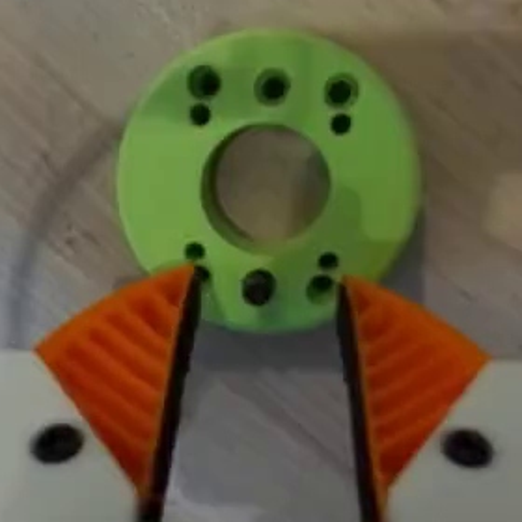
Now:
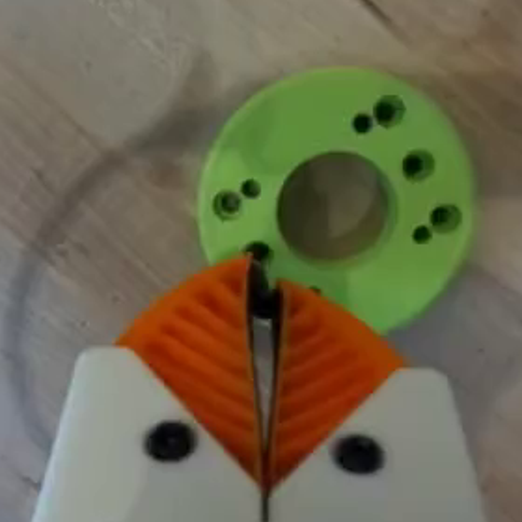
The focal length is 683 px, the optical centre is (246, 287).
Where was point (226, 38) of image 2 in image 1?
[245, 5]
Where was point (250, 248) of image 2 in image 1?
moved
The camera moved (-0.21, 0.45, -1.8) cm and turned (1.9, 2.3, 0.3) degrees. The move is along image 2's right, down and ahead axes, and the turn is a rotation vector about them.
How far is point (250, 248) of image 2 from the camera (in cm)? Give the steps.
In image 1: it moved, so can't triangulate
Depth by eye ≈ 22.5 cm
